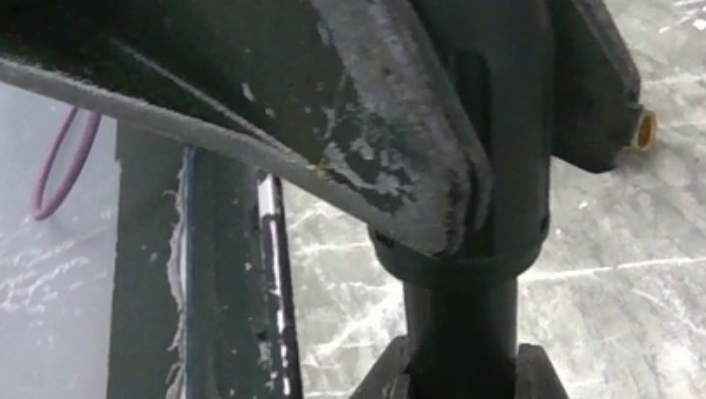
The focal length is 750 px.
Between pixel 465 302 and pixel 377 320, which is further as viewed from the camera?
pixel 377 320

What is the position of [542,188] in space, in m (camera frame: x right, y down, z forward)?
(0.024, -0.002, 0.094)

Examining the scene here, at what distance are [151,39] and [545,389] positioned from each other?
0.07 meters

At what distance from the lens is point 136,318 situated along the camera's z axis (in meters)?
0.47

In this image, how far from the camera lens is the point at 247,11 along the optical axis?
8.7cm

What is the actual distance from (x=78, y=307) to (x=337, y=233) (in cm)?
18.7

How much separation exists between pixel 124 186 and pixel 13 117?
8.16 inches

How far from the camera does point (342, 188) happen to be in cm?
8.8

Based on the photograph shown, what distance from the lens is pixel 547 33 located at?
85mm

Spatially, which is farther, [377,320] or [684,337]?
[377,320]

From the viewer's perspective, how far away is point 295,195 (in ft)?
1.53

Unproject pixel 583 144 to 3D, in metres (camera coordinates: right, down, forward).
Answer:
(0.030, -0.007, 0.096)

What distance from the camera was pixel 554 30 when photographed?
9.2 centimetres

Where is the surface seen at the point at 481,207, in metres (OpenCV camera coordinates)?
(0.014, 0.001, 0.080)

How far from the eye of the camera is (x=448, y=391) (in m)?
0.11

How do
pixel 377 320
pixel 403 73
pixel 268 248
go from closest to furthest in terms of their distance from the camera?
pixel 403 73, pixel 377 320, pixel 268 248

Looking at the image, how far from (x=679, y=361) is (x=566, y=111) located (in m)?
0.23

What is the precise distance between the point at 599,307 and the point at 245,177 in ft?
0.85

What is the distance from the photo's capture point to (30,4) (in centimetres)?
11.5

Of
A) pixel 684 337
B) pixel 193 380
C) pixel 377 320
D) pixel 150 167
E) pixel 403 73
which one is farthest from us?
pixel 150 167

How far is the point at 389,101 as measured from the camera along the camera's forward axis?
7.7 cm

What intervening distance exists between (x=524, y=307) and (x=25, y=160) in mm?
463
